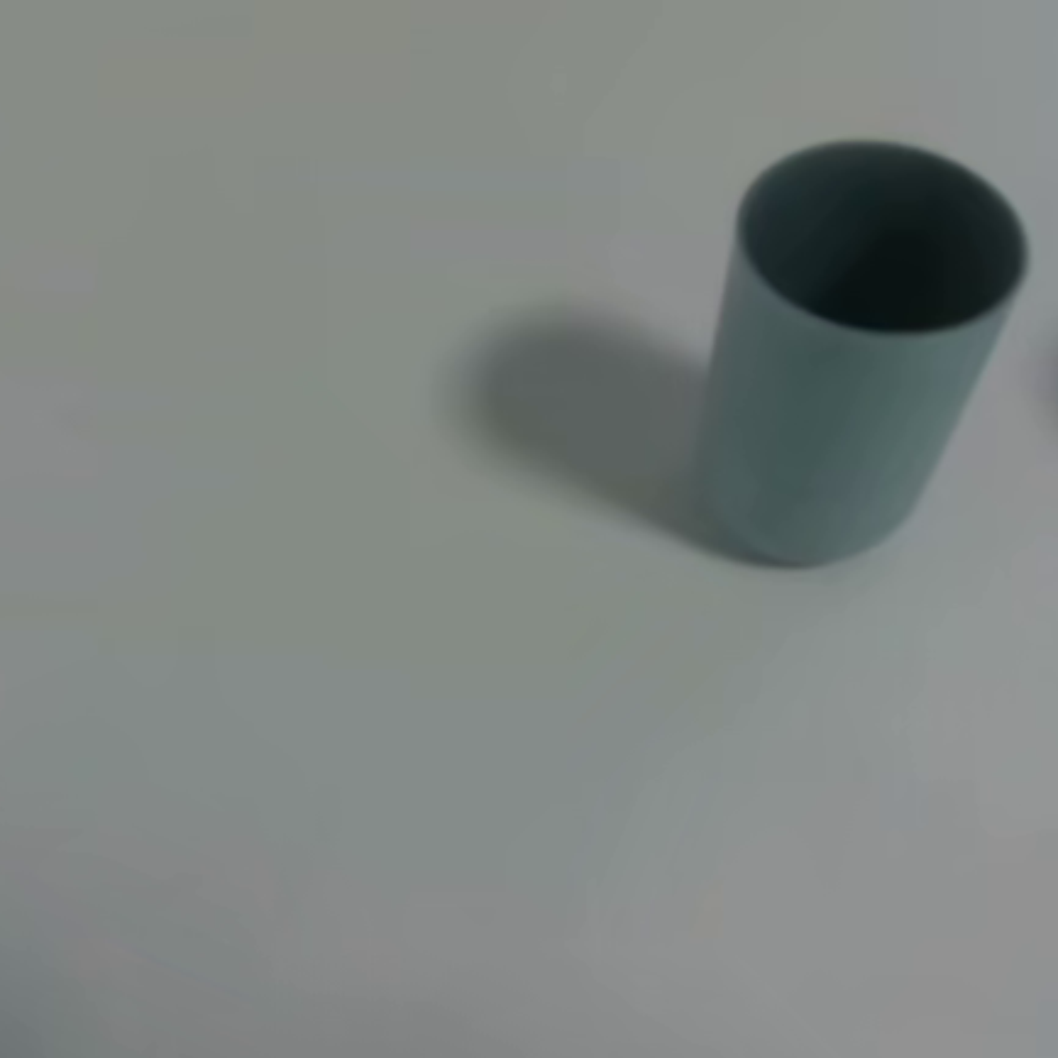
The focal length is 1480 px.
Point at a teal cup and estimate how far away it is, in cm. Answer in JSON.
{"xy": [863, 340], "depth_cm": 33.9}
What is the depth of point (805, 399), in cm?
36.1
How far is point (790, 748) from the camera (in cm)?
38.4
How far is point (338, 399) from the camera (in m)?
0.458
